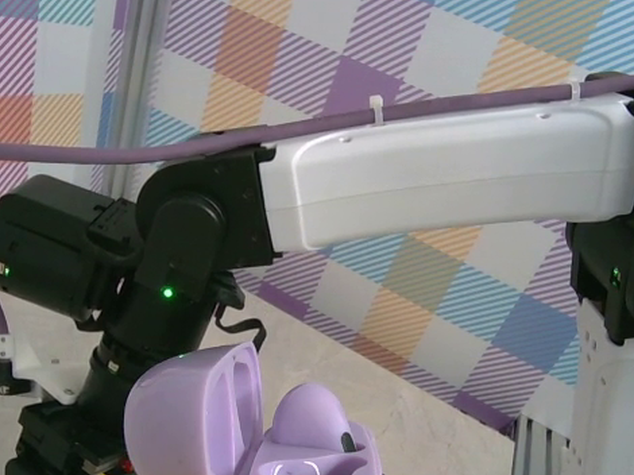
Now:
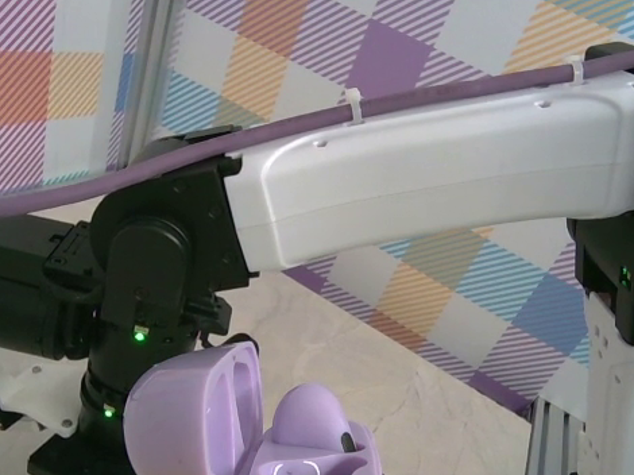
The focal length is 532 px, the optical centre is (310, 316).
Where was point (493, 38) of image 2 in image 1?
[458, 71]
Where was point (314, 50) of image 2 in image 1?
[289, 85]
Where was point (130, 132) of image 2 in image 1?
[111, 168]
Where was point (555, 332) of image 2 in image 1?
[533, 350]
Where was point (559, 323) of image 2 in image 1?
[536, 341]
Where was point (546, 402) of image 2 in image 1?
[529, 419]
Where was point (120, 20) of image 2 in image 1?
[100, 62]
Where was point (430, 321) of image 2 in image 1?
[412, 344]
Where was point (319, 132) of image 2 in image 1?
moved
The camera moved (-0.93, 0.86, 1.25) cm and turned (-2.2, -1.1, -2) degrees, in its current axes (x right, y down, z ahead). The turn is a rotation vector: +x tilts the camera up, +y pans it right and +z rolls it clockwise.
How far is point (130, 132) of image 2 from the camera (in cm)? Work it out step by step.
In image 1: (111, 168)
Lens distortion: small
Corrected for the turn = (111, 168) rotated by (2.2, 1.1, 2) degrees = (126, 140)
Disparity in y = 140 − 132 = 8 px, too small to triangulate
Depth ≈ 84.1 cm
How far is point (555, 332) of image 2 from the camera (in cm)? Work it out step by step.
In image 1: (533, 350)
Lens distortion: small
Corrected for the turn = (533, 350) rotated by (2.2, 1.1, 2) degrees = (544, 338)
Disparity in x = 544 − 555 = -11 px
Pixels from centre = 544 − 310 = 234 px
Depth = (focal length × move right − pixels from centre × move ahead) ÷ disparity = (532 × (-0.93) − 234 × 1.25) ÷ (-11) = (-494.76 − 292.5) ÷ (-11) = -787.26 ÷ (-11) = 71.6 cm
